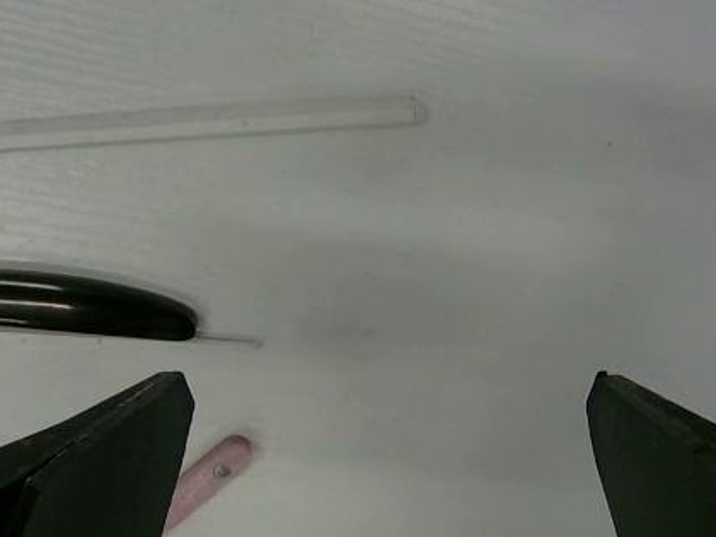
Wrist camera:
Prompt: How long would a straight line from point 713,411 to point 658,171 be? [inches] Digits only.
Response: 4.5

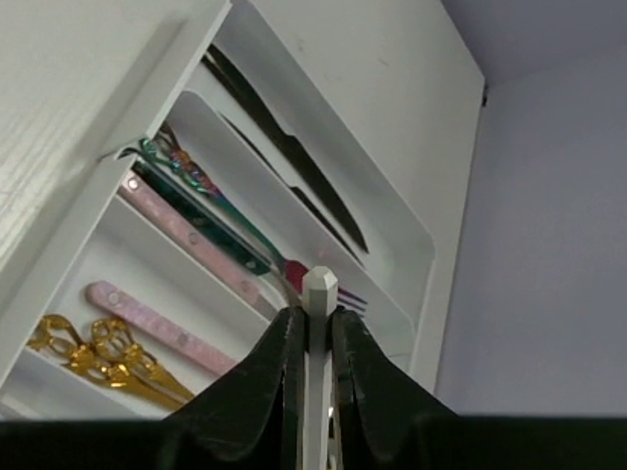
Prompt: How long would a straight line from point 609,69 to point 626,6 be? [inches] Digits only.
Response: 2.9

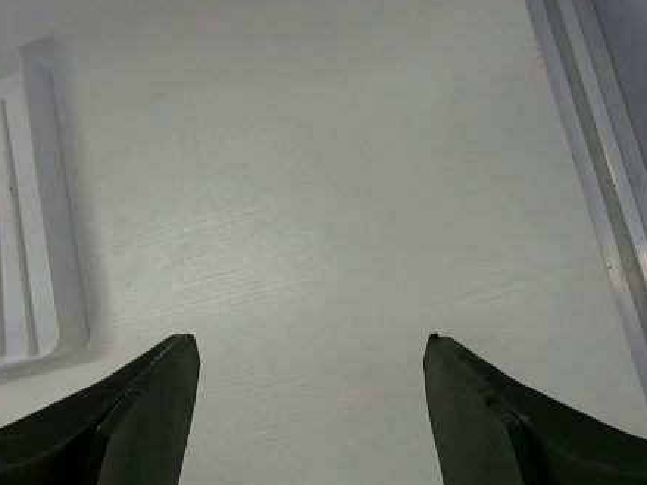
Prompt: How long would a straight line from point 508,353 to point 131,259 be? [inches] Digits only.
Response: 11.6

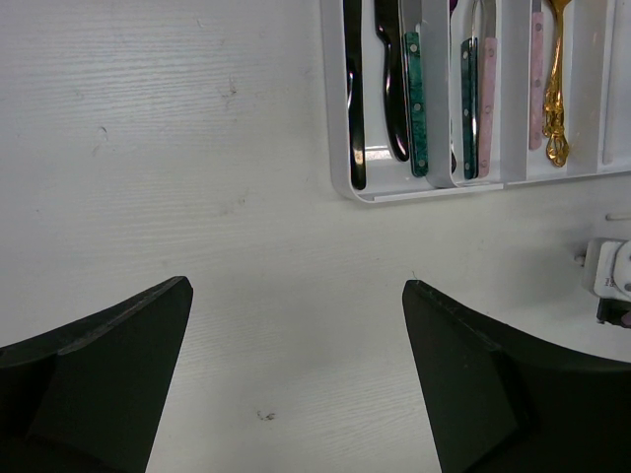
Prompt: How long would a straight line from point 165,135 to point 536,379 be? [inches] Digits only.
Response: 11.0

